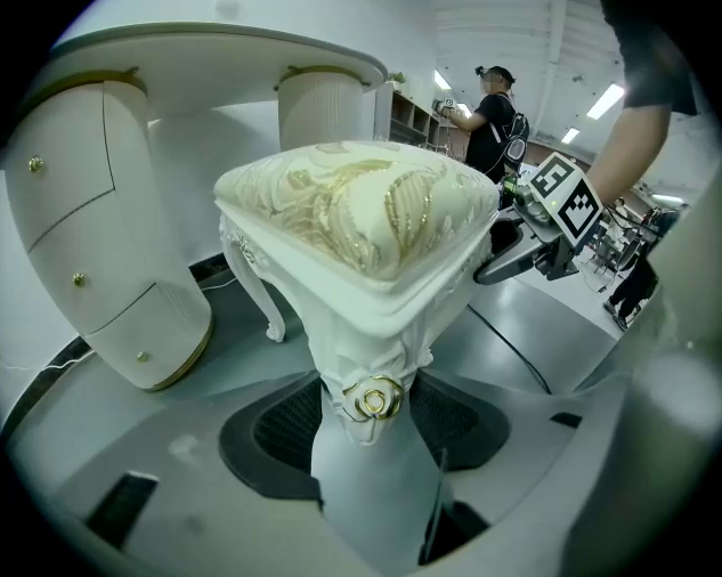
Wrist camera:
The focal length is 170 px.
<question>From the camera, how far is the point at (222, 157), in cm? Round it. Don't use digits.</question>
<answer>thirty centimetres</answer>
<question>The point at (471, 358) is less than 30 centimetres from camera, true?</question>
<answer>no</answer>
<question>Camera-to-point at (227, 357) range, in cm? Round it. Don't use digits.</question>
<answer>thirty-eight centimetres</answer>
<question>Please tell me the depth of the point at (233, 363) as seen from the camera. Give it in cm. Round it. Don't use digits.</question>
<answer>thirty-seven centimetres</answer>
<question>In this picture, how far from the camera is the point at (461, 338), in cm? Round it. Don't use digits.</question>
<answer>forty-four centimetres</answer>
